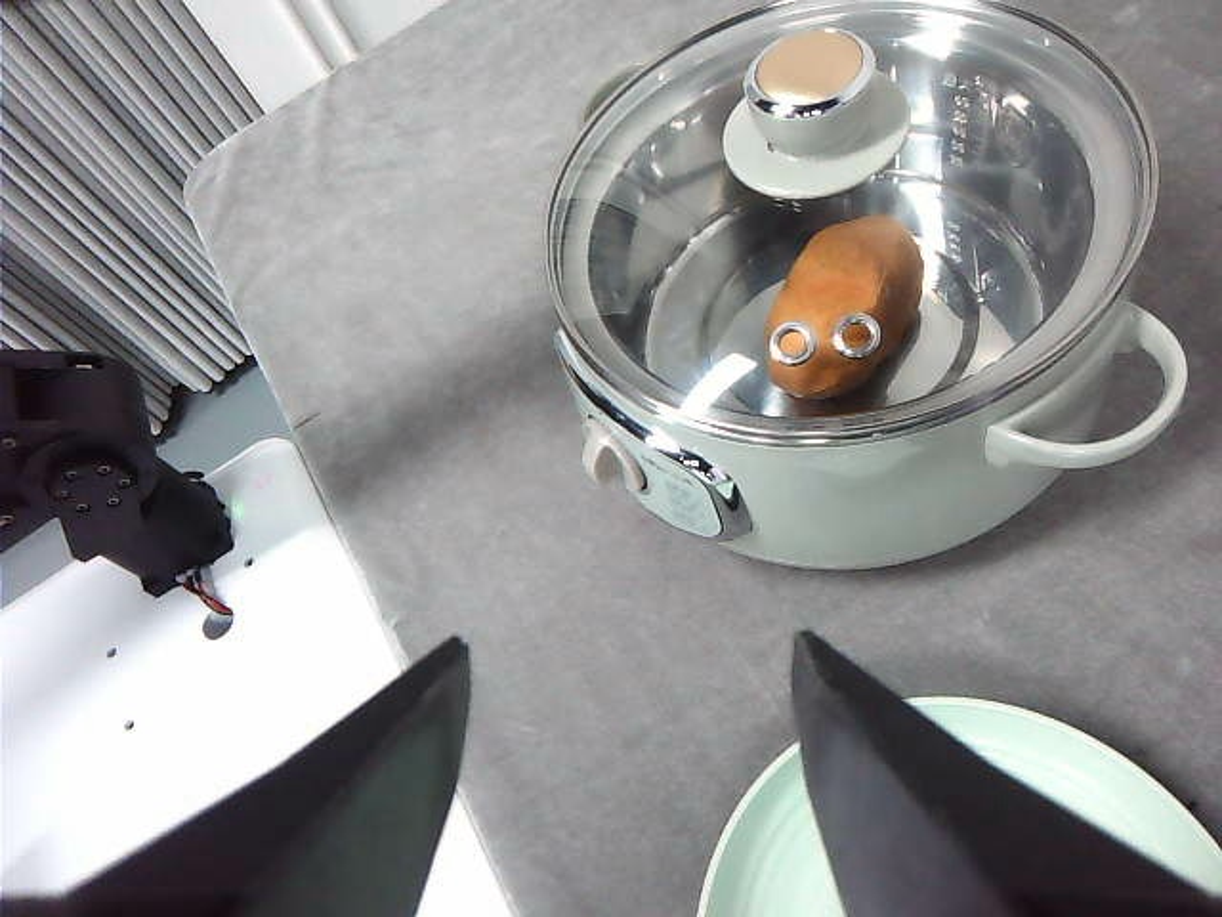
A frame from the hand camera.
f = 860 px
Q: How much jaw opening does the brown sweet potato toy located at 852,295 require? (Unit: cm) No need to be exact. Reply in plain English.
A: The true width of the brown sweet potato toy located at 852,295 is 6 cm.
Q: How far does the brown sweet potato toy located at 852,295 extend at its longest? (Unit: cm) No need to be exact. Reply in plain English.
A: The longest measurement of the brown sweet potato toy located at 852,295 is around 9 cm.
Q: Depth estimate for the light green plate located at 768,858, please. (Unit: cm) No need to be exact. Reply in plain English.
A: The range from the camera to the light green plate located at 768,858 is 35 cm.
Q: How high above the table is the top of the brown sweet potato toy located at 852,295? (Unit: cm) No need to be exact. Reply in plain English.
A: Measured up from the table, the highest point of the brown sweet potato toy located at 852,295 is at 10 cm.
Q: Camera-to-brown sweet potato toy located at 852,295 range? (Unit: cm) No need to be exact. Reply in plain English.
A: The picture puts the brown sweet potato toy located at 852,295 at a depth of 37 cm.
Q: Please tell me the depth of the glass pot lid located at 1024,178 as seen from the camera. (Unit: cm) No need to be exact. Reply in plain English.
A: The distance from the camera to the glass pot lid located at 1024,178 is 39 cm.
